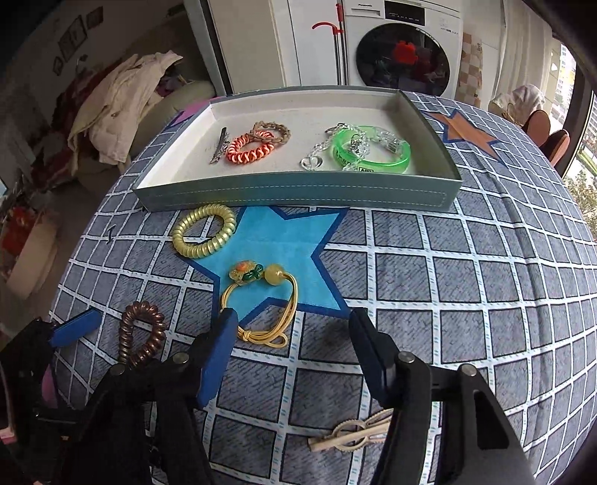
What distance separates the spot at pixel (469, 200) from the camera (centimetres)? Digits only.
16.3
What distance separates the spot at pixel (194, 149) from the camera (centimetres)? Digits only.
26.6
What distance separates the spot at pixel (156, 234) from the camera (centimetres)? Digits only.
19.0
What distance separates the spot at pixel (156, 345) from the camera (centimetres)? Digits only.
13.2
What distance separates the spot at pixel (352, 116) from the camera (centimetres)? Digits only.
25.6
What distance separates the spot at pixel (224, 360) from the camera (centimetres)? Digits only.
9.0
